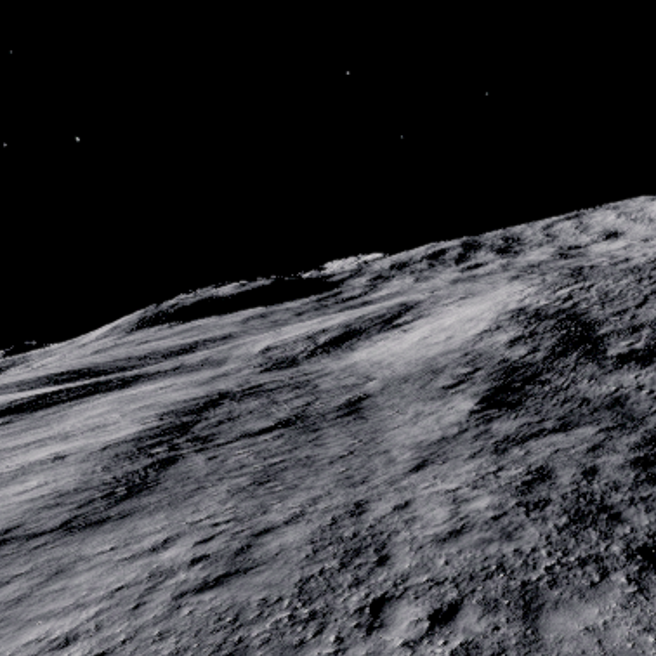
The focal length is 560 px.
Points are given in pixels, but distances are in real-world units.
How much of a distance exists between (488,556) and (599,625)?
2.31m

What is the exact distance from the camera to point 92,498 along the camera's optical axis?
53.0 ft

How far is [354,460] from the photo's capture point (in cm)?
1552

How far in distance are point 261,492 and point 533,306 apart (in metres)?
25.3

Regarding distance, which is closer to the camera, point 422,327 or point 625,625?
point 625,625

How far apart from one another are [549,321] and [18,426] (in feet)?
99.3

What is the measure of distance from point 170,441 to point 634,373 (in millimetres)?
16715

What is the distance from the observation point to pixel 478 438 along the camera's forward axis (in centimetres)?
1553

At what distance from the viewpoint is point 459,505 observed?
440 inches

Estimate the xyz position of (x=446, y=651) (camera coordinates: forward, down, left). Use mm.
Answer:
(6867, 3991, -1484)

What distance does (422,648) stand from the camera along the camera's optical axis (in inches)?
277

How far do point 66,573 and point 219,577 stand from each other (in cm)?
369

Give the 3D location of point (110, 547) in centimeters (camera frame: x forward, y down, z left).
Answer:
(1250, 477, 468)

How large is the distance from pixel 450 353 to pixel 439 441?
1207 centimetres

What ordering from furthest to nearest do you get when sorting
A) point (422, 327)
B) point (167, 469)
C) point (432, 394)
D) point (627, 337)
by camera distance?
point (422, 327) → point (627, 337) → point (432, 394) → point (167, 469)

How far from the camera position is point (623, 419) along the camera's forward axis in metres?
14.9

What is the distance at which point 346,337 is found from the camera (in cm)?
4406

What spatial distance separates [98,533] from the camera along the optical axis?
13485mm

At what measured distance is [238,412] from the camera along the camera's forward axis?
24.1 m

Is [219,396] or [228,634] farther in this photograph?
[219,396]

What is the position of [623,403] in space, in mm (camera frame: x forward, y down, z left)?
(16019, 2262, -8809)

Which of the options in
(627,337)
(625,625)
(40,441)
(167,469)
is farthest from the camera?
(40,441)
